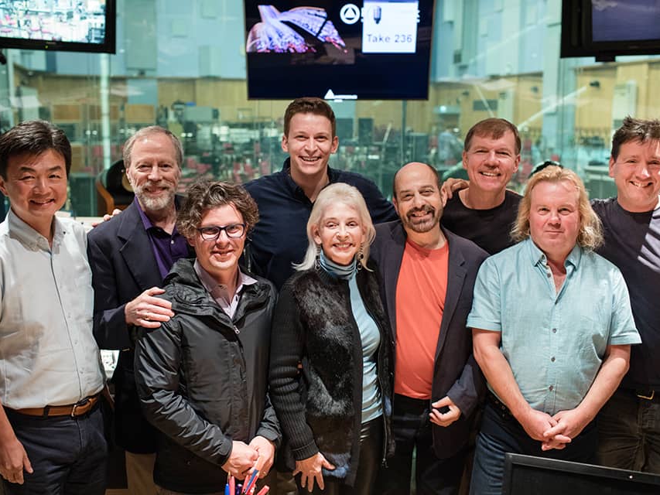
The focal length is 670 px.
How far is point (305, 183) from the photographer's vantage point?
3083 millimetres

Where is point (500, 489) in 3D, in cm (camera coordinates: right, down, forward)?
(60, 86, 236)

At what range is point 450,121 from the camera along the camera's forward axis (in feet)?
22.4

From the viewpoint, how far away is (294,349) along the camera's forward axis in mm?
2327

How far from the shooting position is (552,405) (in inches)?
92.4

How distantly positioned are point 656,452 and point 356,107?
456 cm

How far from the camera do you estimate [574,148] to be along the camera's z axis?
21.7 ft

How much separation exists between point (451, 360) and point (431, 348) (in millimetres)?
86

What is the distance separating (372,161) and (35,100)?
3196mm

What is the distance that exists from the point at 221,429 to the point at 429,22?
11.4ft

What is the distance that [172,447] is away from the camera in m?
2.24

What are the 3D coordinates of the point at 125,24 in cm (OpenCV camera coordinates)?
(-194, -212, 636)

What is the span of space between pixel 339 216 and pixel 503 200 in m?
0.97

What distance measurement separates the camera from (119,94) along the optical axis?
20.9ft

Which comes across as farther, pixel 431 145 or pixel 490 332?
pixel 431 145

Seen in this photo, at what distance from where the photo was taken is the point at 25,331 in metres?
2.19

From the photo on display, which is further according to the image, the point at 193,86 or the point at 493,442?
the point at 193,86

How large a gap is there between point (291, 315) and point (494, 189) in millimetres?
1151

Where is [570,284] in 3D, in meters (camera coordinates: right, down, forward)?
(0.85, 0.13, 2.36)

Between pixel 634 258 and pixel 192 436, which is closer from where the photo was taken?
pixel 192 436

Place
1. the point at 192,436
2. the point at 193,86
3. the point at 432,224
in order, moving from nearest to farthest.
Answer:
the point at 192,436
the point at 432,224
the point at 193,86

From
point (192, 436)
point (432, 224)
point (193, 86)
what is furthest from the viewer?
point (193, 86)

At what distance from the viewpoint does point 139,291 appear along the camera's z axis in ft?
8.35
